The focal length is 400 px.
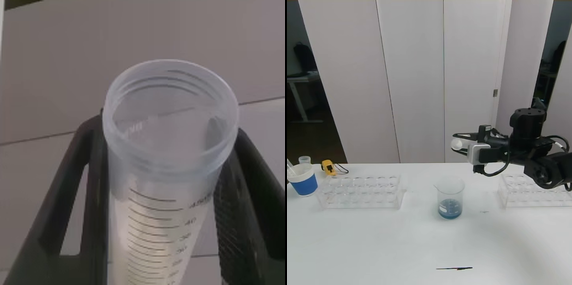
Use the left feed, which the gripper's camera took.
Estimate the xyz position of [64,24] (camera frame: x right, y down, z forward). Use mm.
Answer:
(-224, -340, 1147)

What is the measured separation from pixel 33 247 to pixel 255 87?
3.516ft

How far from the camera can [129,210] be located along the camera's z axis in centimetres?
11.8

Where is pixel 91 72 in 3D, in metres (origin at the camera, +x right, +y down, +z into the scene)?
(-0.148, -0.204, 1.164)

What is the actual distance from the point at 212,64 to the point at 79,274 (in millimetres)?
1068

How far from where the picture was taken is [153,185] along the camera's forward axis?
0.105 meters

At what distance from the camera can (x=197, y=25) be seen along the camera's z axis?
3.551 feet

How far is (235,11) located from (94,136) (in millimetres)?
1035

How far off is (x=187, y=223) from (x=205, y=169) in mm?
27

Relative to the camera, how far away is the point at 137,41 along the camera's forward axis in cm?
112.0

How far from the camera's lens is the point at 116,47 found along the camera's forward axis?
1135 mm

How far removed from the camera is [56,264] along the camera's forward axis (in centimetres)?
7.7

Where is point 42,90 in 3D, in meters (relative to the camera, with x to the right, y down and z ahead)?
(-0.303, -0.157, 1.204)

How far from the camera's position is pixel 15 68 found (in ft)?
3.947

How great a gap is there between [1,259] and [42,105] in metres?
0.467

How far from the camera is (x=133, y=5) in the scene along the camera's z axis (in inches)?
43.38

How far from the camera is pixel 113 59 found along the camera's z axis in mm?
1144
